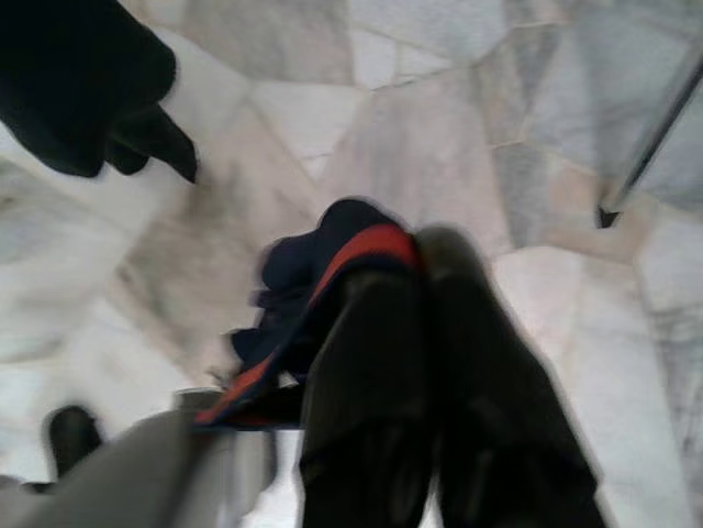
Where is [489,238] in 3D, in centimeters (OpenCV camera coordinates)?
(20.7, -3.5, 68.0)

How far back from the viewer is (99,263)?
648 millimetres

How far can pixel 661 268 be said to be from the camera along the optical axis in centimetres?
69.0

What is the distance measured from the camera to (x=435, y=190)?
2.244ft

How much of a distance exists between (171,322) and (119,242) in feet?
0.47

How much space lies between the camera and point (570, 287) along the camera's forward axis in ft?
2.23

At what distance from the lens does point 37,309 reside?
636 millimetres

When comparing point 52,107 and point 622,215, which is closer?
point 52,107

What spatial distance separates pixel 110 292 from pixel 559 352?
672mm

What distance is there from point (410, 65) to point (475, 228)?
0.28 metres

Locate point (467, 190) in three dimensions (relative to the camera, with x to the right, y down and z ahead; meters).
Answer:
(0.175, -0.108, 0.687)

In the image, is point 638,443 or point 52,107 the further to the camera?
point 638,443

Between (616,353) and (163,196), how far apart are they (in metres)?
0.73

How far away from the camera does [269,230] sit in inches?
26.18

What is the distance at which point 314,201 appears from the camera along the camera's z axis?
673mm

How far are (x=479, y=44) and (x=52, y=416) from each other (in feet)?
2.79

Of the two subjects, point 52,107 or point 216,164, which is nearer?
point 52,107

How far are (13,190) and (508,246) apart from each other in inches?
29.41

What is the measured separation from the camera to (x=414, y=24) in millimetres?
713

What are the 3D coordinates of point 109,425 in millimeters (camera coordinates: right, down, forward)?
(-346, 231, 622)

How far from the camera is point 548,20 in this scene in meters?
0.74
